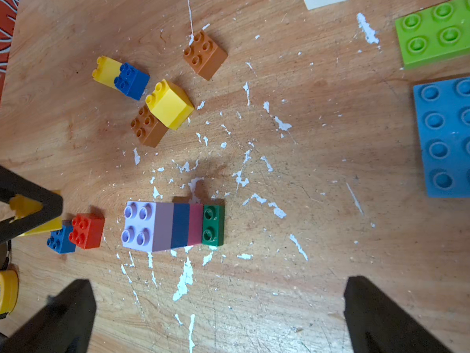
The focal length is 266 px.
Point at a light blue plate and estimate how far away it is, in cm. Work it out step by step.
Location: (456, 137)
Edges: (446, 80), (466, 197)
Size in the image = √((466 − 446)² + (197 − 80)²) = 119 px
True size ≈ 6.4 cm
Distance from the camera = focal length × true size ÷ size in the image = 266 × 6.4 ÷ 119 = 14.3 cm
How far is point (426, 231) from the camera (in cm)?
15.8
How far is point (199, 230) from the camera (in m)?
0.22
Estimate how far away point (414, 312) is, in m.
0.15
